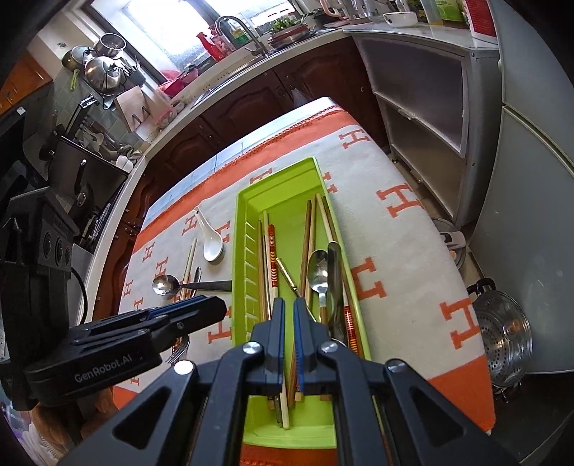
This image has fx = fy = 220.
From the camera, how far is the spot at pixel (326,429)? Report lengths in centimeters. Just the number.

14.0

How far away does the spot at pixel (351,386) sit from the point where this was shot? Report lengths in centimeters. Just the number.

5.7

From this vantage point, how far off is the spot at pixel (170,227)? Report lengths in centimeters. Just the number.

46.4

What distance separates the spot at pixel (333,132) from the camera? Report lengths in centimeters. Just the number.

34.2

is the spot at pixel (447,108) more distant from the lens than the spot at pixel (438,257)

Yes

